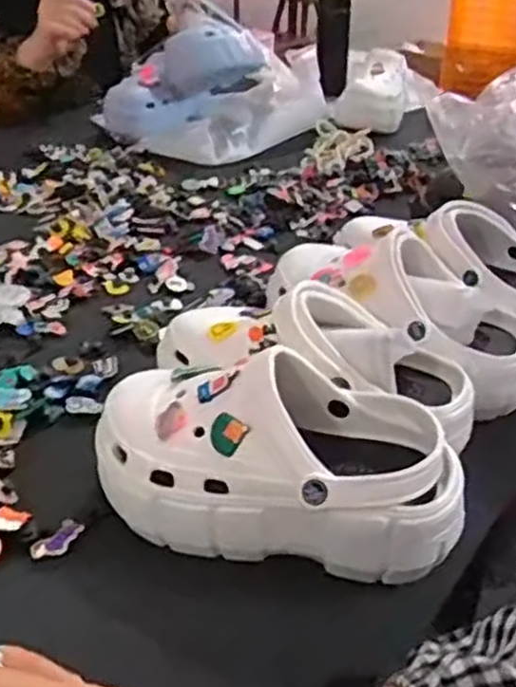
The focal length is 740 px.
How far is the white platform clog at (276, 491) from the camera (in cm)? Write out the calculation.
Opposite edges: (94, 432), (464, 491)
Actual size ≈ 25.1 cm
Size in pixels = √((464 − 94)² + (491 − 432)²) = 375 px
Depth = focal length × actual size / size in pixels = 740 × 25.1 / 375 = 49.5 cm
